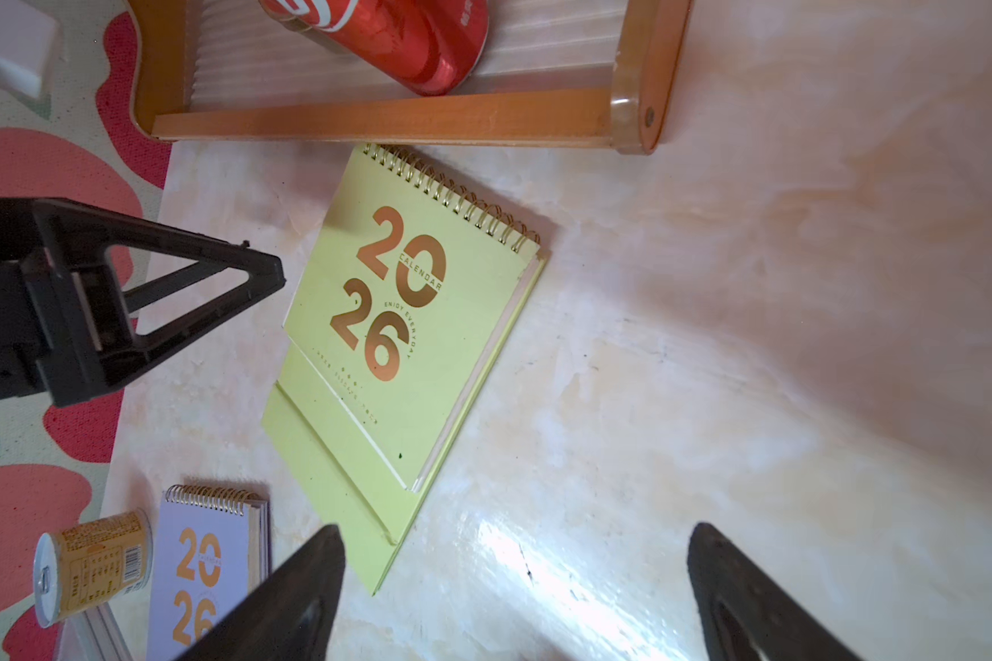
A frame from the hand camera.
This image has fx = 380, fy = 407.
[request] Is the yellow-green calendar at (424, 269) positioned less than 100 millimetres from the arm's fingertips?
[reply] no
[request] Does reaching the red can mean moving the hand left or right?
[reply] left
[request] Estimate how much forward motion is left before the fingertips come level with the red can. Spell it out.
[reply] one hundred fifty-six millimetres
[request] Looking through the gripper camera, what's the vertical distance between the gripper's aim line and the red can? Spell it out.
[reply] up: one hundred twenty-three millimetres
